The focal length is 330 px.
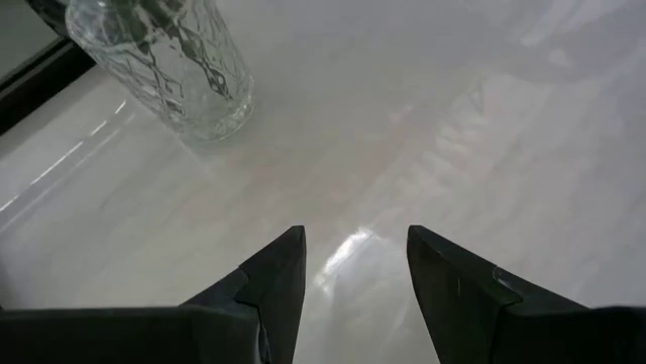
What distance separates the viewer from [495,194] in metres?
0.174

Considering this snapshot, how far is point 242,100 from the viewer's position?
0.206m

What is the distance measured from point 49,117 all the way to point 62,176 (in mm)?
54

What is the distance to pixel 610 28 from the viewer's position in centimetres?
20.2

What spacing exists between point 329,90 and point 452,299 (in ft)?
0.543

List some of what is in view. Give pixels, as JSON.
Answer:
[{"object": "clear vase", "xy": [166, 61]}]

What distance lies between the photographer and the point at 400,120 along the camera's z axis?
0.198m

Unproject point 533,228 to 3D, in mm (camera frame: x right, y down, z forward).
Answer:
(106, 22, 165)

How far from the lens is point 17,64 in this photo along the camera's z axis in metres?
0.233

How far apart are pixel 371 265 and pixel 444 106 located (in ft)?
0.344

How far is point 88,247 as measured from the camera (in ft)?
0.640

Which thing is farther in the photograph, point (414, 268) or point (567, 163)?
point (567, 163)

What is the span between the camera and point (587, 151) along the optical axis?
17.6 cm

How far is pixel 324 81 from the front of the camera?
21.6 cm

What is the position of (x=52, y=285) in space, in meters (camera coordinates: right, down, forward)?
(-0.160, 0.058, 0.189)

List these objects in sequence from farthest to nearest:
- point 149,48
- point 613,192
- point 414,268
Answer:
point 613,192
point 149,48
point 414,268

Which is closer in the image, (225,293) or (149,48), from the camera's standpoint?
(225,293)

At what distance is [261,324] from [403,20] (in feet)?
0.741
